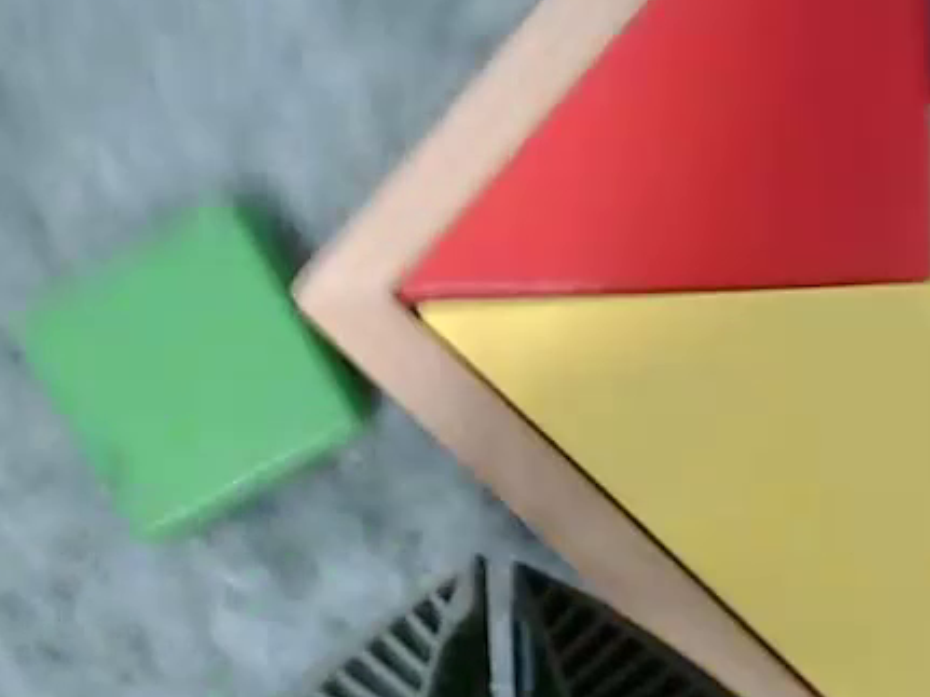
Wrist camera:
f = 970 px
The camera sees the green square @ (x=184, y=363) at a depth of 5 inches.
